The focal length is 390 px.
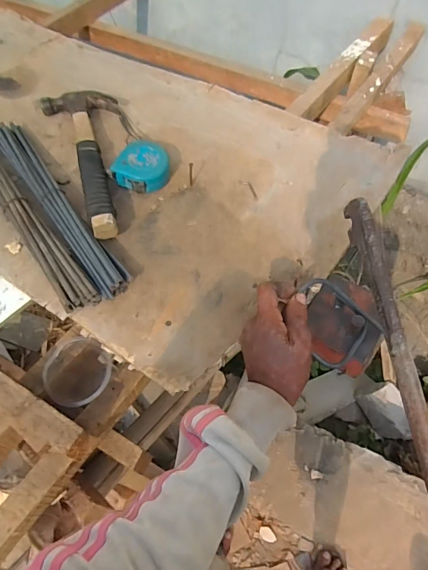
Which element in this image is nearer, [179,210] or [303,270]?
[303,270]

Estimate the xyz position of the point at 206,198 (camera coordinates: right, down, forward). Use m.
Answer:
(-0.012, -0.130, 0.593)

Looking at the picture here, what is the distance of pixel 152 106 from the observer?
2.351 feet

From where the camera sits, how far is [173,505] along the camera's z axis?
33.8 centimetres

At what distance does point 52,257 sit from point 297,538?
115.2 cm

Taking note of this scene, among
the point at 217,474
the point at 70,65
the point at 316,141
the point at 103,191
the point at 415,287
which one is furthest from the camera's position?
the point at 415,287

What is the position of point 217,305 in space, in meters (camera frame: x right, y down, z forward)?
(0.005, 0.026, 0.509)

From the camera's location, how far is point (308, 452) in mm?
1314

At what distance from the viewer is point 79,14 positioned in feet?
3.760

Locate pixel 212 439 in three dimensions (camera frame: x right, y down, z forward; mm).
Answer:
(-2, 146, 374)

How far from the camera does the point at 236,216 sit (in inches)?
22.64

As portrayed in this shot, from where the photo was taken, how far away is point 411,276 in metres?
1.477

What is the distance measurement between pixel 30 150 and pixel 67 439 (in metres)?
0.461

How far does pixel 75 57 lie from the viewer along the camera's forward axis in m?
0.811

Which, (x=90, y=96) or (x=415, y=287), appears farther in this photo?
(x=415, y=287)

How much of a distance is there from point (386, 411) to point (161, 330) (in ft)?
4.811

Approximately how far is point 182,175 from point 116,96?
0.798 ft

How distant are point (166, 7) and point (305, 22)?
1.609 ft

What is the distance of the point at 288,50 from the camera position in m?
1.162

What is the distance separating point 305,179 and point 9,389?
497 mm

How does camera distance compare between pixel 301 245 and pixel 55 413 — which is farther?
pixel 301 245

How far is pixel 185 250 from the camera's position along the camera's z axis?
549mm

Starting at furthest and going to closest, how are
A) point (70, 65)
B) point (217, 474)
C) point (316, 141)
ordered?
point (70, 65) > point (316, 141) > point (217, 474)
